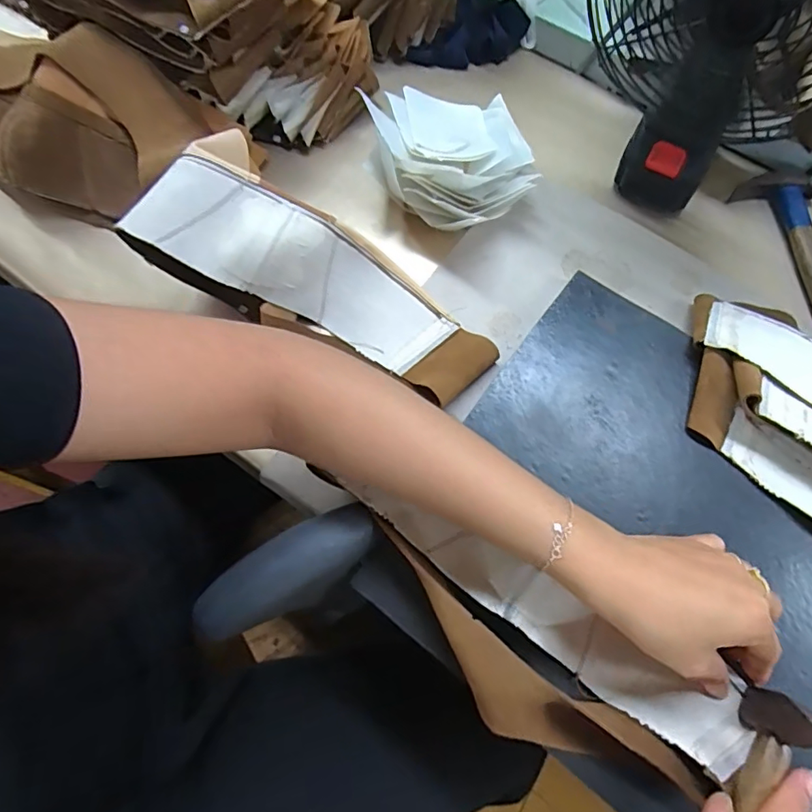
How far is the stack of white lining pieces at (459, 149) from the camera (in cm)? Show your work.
Opposite edges: (357, 91), (539, 176)
Actual size ~ 18.4 cm
Size in pixels = sqrt((539 - 357)**2 + (176 - 91)**2) = 201 px
Focal length ~ 500 px
Distance from the camera = focal length * actual size / size in pixels = 500 * 18.4 / 201 = 45.8 cm
